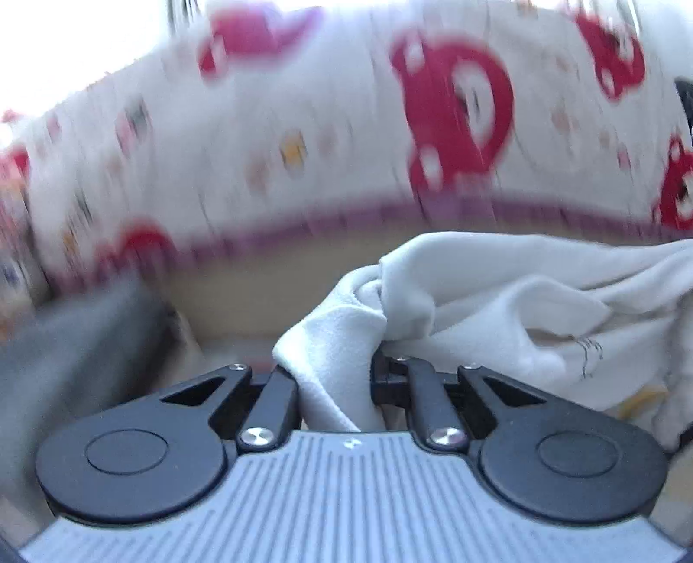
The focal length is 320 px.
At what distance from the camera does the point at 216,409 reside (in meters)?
0.069

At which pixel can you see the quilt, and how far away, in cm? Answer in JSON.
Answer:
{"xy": [329, 130], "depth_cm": 42.4}

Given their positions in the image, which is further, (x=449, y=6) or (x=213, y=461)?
(x=449, y=6)

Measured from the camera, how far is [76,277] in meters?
0.487

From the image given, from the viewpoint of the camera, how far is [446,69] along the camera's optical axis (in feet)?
1.272

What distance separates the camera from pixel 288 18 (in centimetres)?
37.4

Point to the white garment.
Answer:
(498,303)

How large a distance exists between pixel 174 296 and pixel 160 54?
0.451 m

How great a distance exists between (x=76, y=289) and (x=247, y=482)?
0.691 m

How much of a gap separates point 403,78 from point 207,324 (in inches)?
20.77

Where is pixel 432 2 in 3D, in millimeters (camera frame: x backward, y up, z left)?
(-357, 425, -124)

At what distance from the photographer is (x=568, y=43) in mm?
352

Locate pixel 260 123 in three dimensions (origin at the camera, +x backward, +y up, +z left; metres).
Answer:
(-0.424, 0.222, 0.133)

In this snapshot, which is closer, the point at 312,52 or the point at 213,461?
the point at 213,461

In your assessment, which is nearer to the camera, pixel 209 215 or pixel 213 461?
pixel 213 461

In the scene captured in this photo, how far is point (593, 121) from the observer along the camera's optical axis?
0.379m

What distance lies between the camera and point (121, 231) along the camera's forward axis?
1.598ft

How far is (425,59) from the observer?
0.386 metres

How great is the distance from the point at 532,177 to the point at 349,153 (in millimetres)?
277
